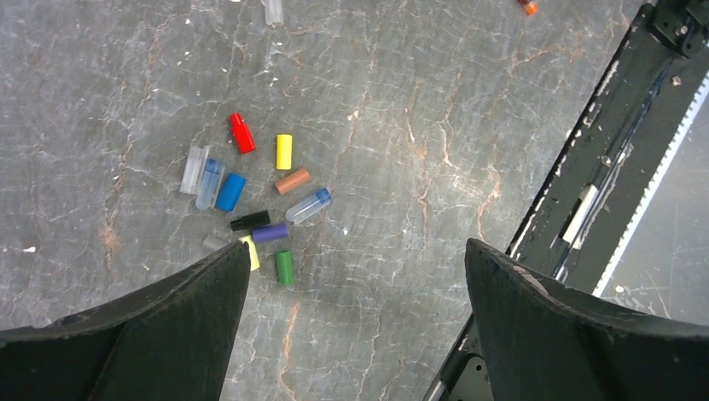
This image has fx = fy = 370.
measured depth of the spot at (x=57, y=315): 12.0 inches.
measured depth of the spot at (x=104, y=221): 12.1 inches.
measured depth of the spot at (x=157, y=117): 12.2 inches.
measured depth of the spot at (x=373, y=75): 13.6 inches.
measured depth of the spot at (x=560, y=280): 15.6 inches.
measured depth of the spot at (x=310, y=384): 13.8 inches.
